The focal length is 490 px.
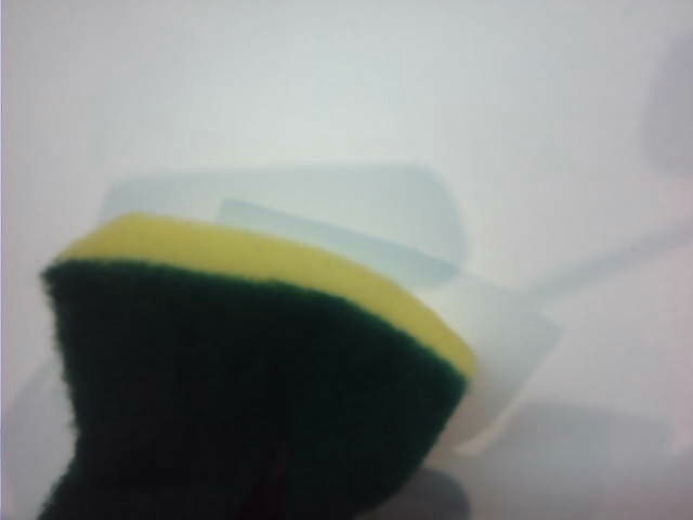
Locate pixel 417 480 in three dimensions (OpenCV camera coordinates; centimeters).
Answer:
(1.3, 4.5, 10.0)

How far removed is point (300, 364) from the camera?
95 millimetres

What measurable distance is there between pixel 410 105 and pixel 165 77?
60 mm

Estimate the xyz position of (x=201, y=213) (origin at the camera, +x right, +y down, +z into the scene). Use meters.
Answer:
(-0.035, -0.010, 0.115)

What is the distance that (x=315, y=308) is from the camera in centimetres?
9.6

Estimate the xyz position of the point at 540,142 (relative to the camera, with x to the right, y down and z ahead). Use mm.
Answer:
(35, -21, 91)

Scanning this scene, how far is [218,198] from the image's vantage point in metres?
0.114

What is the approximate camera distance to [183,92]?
4.56 inches

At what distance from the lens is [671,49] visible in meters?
0.084

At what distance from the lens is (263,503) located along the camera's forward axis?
7.9cm

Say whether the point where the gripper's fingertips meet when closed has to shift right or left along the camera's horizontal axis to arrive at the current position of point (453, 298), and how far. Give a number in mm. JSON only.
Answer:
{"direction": "right", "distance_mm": 29}

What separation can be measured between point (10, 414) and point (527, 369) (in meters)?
0.138

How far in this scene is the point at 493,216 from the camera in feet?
0.309

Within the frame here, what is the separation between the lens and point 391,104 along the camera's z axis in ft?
0.328

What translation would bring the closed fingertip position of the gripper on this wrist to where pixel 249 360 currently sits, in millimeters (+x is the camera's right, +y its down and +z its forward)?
(-11, -17, 0)

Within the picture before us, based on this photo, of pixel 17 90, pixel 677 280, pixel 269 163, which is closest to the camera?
pixel 677 280

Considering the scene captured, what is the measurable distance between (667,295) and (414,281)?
0.145 ft

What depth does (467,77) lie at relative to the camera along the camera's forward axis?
95mm

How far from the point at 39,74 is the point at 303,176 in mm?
82

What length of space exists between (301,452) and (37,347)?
0.088 m

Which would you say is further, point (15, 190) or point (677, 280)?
point (15, 190)

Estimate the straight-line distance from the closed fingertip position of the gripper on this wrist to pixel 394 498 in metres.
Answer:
0.022

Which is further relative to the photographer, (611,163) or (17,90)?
(17,90)

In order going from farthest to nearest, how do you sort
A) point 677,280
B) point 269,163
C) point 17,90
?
point 17,90 → point 269,163 → point 677,280
